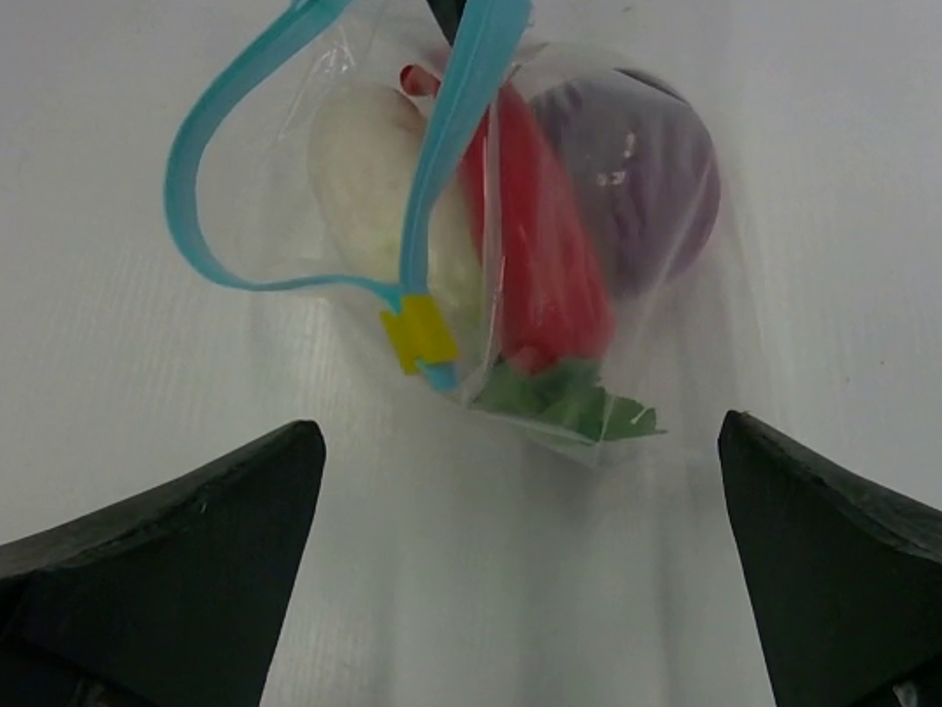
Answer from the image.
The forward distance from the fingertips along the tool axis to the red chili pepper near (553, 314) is 4cm.
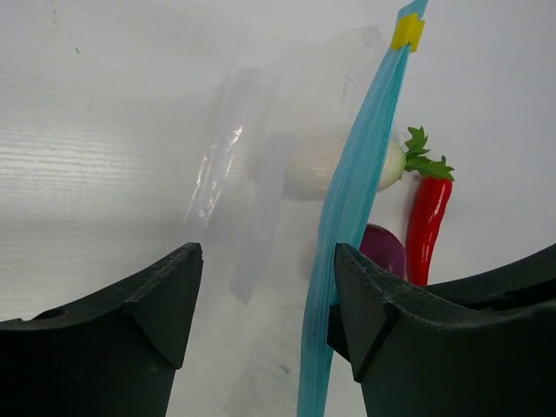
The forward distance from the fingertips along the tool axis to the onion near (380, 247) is 9cm.
